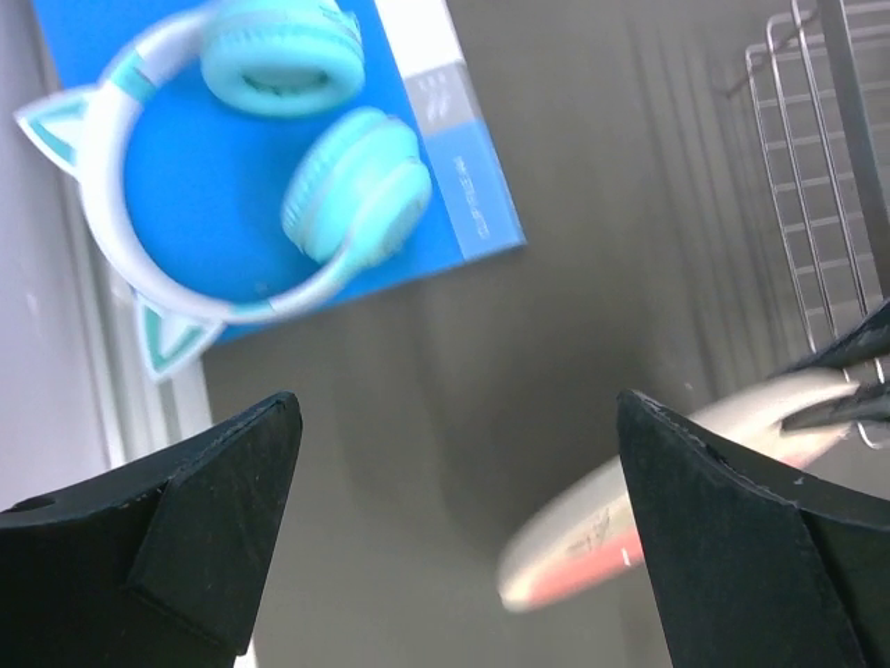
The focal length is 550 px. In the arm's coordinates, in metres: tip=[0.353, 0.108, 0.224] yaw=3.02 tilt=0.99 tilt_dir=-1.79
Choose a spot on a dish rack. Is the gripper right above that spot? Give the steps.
Dish rack: at (816, 80)
Where the gripper would land: (414, 400)
Gap right in the picture ≈ 0.307 m
Gap up in the picture ≈ 0.243 m
Picture right, in the arm's axes = (cos(yaw), sin(yaw)) = (cos(3.02), sin(3.02)) = (-0.993, 0.121)
Picture up, in the arm's axes = (-sin(yaw), cos(yaw)) = (-0.121, -0.993)
Move = gap right × picture right + gap up × picture up = 0.307 × (-0.993, 0.121) + 0.243 × (-0.121, -0.993) = (-0.334, -0.204) m
Goal = tip + move = (0.353, 0.108) + (-0.334, -0.204) = (0.019, -0.096) m
Distance to move = √((-0.334)² + (-0.204)²) = 0.391 m
Lined up (within 0.02 m)? 0.391 ≥ 0.02, so no
